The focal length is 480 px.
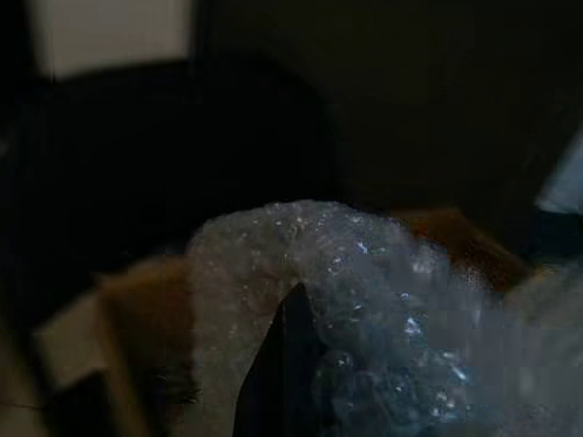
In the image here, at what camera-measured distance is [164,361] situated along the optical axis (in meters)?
0.470

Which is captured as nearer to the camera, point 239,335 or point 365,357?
point 365,357

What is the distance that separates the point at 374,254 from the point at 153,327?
39.3cm

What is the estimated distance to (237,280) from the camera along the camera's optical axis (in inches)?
4.78

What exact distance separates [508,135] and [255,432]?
2.583 feet

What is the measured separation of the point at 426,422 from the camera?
7.2 cm

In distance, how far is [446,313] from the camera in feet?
0.312

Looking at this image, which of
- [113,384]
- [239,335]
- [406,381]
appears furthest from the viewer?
[113,384]

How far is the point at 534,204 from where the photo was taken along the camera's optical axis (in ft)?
2.648

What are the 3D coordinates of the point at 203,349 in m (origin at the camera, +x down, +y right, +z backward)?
(0.034, -0.023, -0.124)

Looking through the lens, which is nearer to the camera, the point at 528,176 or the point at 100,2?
the point at 100,2

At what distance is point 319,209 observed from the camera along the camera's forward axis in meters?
0.119

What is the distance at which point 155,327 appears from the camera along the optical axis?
1.497 ft

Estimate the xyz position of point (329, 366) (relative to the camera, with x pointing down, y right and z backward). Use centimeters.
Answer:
(2.4, 0.6, -7.8)

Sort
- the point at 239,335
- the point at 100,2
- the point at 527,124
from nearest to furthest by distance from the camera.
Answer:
the point at 239,335, the point at 100,2, the point at 527,124

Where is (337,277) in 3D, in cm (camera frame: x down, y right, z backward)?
(1.2, 0.9, -9.7)

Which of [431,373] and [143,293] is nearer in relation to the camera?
[431,373]

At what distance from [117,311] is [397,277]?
1.224 ft

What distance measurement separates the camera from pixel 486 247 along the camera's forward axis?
66.3 cm

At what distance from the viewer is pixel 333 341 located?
0.083 meters

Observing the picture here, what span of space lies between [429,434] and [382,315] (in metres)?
0.023

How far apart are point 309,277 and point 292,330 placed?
0.75 inches
